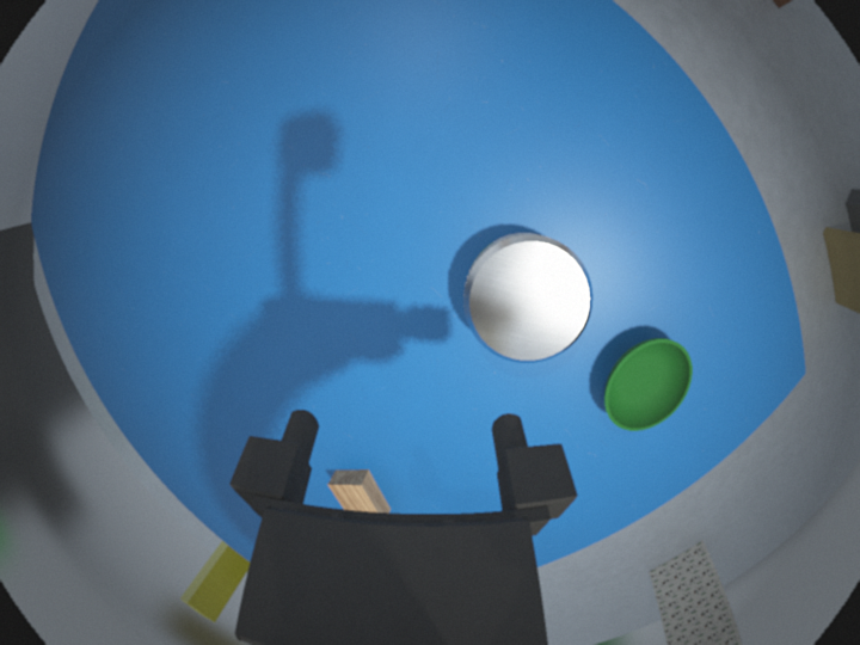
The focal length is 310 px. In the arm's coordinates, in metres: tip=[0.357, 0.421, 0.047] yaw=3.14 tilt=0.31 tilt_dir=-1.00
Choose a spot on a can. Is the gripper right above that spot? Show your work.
Can: pixel (527, 298)
Going straight down, the gripper lands at: (441, 328)
Offset right in the picture: about 0.057 m
Offset up in the picture: about 0.035 m
Picture right, in the arm's axes = (cos(yaw), sin(yaw)) = (cos(3.14), sin(3.14)) = (-1.000, 0.002)
Picture up, in the arm's axes = (-sin(yaw), cos(yaw)) = (-0.002, -1.000)
Move = offset right * picture right + offset up * picture up = 0.057 * (-1.000, 0.002) + 0.035 * (-0.002, -1.000) = (-0.057, -0.035) m
New position = tip + move = (0.357, 0.421) + (-0.057, -0.035) = (0.300, 0.386) m
Distance to move = sqrt((-0.057)^2 + (-0.035)^2) = 0.067 m
Lined up (within 0.02 m)? 0.067 >= 0.02, so no
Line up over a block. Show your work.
Block: pixel (357, 491)
Going straight down, the gripper lands at: (441, 328)
Offset right in the picture: about -0.080 m
Offset up in the picture: about -0.179 m
Picture right, in the arm's axes = (cos(yaw), sin(yaw)) = (cos(3.14), sin(3.14)) = (-1.000, 0.002)
Picture up, in the arm's axes = (-sin(yaw), cos(yaw)) = (-0.002, -1.000)
Move = offset right * picture right + offset up * picture up = -0.080 * (-1.000, 0.002) + (-0.179) * (-0.002, -1.000) = (0.080, 0.179) m
New position = tip + move = (0.357, 0.421) + (0.080, 0.179) = (0.437, 0.600) m
Distance to move = sqrt(0.080^2 + 0.179^2) = 0.196 m
Lined up already (within 0.02 m)? 0.196 >= 0.02, so no
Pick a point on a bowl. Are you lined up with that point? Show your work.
Bowl: pixel (647, 384)
Going straight down, the gripper lands at: (441, 328)
Offset right in the picture: about 0.182 m
Offset up in the picture: about -0.039 m
Picture right, in the arm's axes = (cos(yaw), sin(yaw)) = (cos(3.14), sin(3.14)) = (-1.000, 0.002)
Picture up, in the arm's axes = (-sin(yaw), cos(yaw)) = (-0.002, -1.000)
Move = offset right * picture right + offset up * picture up = 0.182 * (-1.000, 0.002) + (-0.039) * (-0.002, -1.000) = (-0.182, 0.039) m
New position = tip + move = (0.357, 0.421) + (-0.182, 0.039) = (0.175, 0.460) m
Distance to move = sqrt((-0.182)^2 + 0.039^2) = 0.186 m
Lined up (within 0.02 m)? 0.186 >= 0.02, so no
